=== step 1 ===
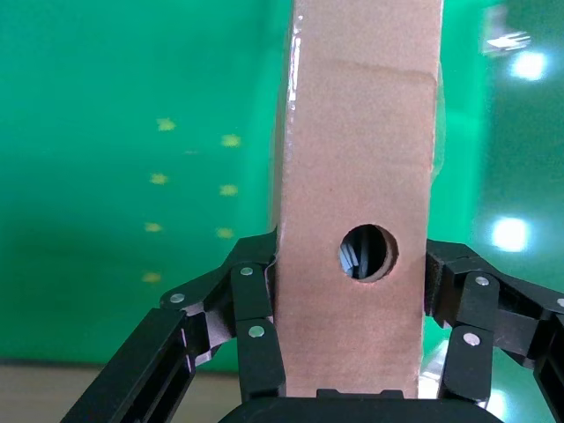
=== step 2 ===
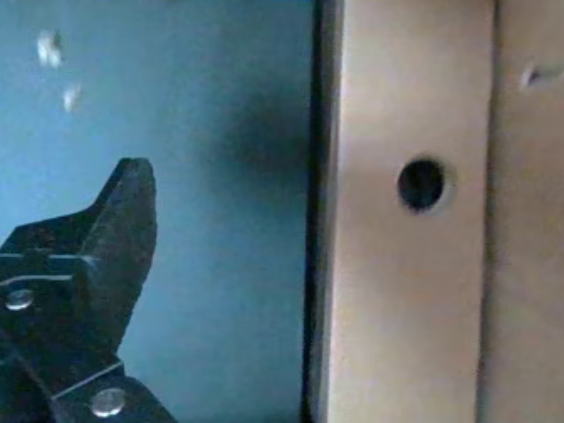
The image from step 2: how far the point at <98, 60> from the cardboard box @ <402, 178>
10 centimeters
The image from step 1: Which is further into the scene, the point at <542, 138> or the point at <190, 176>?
the point at <542, 138>
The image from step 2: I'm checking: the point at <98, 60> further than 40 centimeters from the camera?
no
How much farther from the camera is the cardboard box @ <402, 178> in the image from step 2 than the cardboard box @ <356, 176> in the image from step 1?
9 centimeters
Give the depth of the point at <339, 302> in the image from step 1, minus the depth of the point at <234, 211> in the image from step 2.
-12 centimeters
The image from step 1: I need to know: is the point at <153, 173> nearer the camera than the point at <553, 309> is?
no
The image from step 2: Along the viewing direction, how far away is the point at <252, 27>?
23 centimeters
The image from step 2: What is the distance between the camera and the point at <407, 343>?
22 centimeters
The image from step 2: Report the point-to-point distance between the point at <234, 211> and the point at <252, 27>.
6 centimeters
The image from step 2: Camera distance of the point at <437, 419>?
23 centimeters
